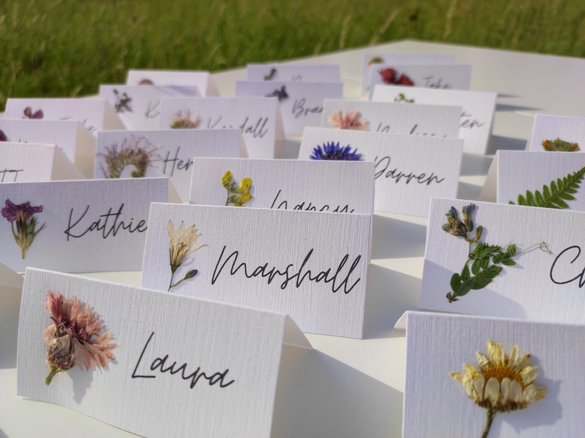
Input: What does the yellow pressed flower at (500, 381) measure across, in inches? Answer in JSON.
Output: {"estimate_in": 1.2}
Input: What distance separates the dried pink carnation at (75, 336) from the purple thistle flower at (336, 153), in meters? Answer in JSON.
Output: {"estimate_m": 0.199}
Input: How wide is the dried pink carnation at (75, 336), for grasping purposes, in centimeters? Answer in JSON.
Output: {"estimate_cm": 2.1}
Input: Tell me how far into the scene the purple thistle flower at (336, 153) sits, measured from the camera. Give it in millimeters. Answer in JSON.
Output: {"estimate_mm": 528}
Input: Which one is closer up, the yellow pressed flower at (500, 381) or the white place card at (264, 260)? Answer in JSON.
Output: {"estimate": "yellow pressed flower"}
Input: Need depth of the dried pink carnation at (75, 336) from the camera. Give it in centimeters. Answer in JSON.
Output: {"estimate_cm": 37.2}
